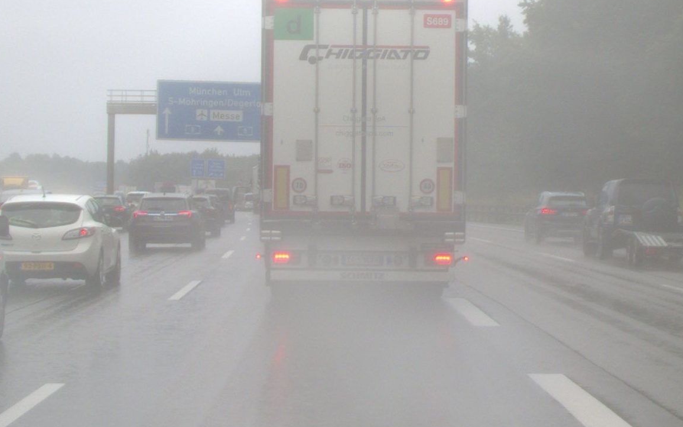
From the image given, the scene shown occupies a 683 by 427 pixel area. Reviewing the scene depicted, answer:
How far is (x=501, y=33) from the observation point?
25.2 meters

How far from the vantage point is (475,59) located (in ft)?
83.0

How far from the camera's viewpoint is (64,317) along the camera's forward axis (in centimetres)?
2963

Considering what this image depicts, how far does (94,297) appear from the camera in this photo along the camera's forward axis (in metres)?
29.7

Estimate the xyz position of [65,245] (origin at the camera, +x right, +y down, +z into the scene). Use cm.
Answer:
(-403, 46, 2969)

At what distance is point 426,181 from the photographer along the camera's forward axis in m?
25.3

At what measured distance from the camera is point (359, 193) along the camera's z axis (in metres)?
25.3

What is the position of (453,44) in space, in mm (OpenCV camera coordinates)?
(1395, -2102, 25276)

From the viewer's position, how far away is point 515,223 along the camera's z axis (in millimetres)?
25221

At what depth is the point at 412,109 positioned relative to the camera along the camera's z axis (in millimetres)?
25314

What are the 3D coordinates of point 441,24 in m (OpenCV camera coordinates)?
(1.25, -2.34, 25.28)

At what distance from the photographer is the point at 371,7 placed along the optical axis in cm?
2509

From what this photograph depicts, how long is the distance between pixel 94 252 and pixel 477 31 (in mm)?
7550
